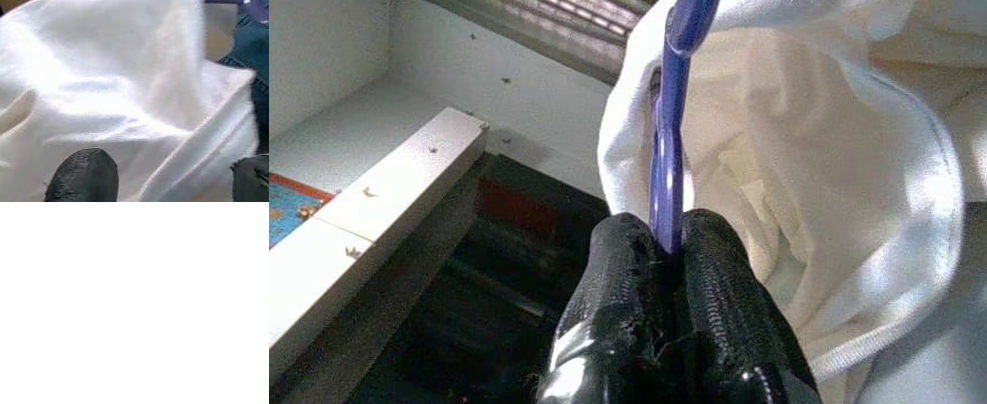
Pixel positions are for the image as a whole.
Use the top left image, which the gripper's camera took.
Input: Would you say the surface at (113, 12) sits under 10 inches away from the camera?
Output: Yes.
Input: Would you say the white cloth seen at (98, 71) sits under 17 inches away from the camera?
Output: Yes.
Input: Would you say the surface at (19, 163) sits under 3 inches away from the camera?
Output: No.
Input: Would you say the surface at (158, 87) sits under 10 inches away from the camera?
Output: Yes.
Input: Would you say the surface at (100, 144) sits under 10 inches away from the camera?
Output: Yes.
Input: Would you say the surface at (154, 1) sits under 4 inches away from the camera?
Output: No.
